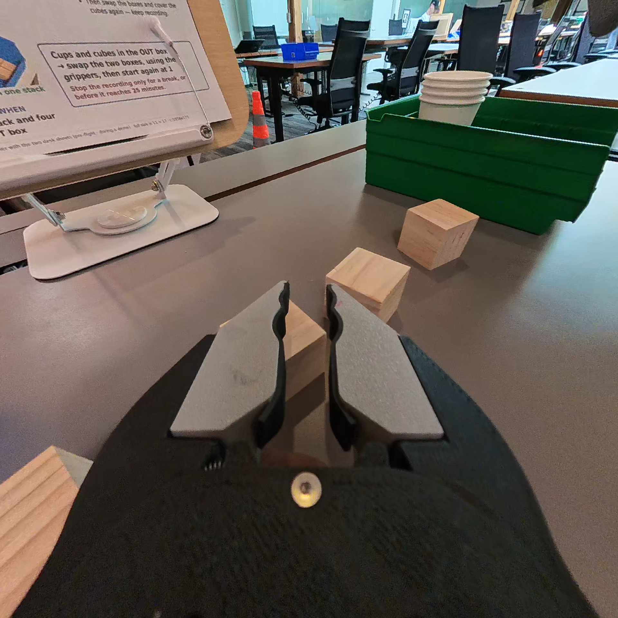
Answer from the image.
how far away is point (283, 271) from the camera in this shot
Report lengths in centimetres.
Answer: Approx. 28.9 cm
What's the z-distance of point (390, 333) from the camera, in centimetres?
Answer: Approx. 9.6 cm
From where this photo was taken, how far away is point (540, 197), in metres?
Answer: Approx. 0.302 m
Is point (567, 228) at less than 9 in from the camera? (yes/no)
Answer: No
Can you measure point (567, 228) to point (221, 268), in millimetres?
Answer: Approx. 445 mm
